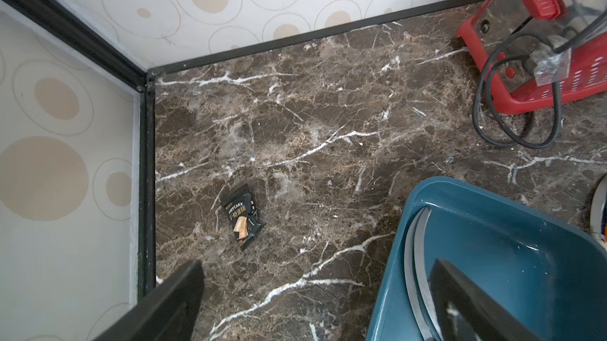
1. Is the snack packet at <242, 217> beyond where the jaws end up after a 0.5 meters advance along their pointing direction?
No
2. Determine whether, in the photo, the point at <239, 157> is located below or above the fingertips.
In the photo, the point at <239, 157> is above the fingertips.
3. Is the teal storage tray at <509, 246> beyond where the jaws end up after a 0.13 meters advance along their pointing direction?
Yes
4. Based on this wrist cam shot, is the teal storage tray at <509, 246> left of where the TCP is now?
No
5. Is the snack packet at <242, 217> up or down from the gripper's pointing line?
In the end effector's frame, pointing straight at the snack packet at <242, 217> requires the gripper to move down.
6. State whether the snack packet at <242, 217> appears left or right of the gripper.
To bring the tool in line with the snack packet at <242, 217>, nudge it left.
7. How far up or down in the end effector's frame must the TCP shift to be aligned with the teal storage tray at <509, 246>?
The up/down offset of the teal storage tray at <509, 246> from the tool axis, in gripper coordinates, is 0.193 meters down.
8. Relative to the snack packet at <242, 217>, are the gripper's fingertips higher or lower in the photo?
In the photo, the gripper's fingertips appear lower than the snack packet at <242, 217>.
